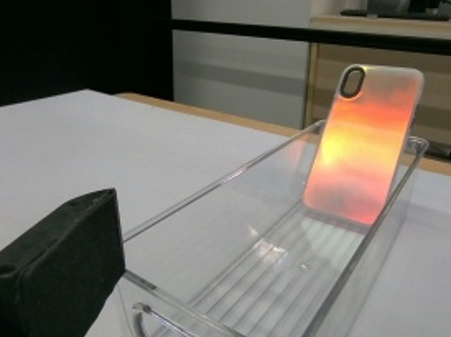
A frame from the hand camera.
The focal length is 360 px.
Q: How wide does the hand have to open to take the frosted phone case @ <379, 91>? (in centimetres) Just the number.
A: 7
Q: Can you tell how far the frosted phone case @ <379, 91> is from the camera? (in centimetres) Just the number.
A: 32
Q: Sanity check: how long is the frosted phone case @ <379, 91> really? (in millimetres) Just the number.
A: 141
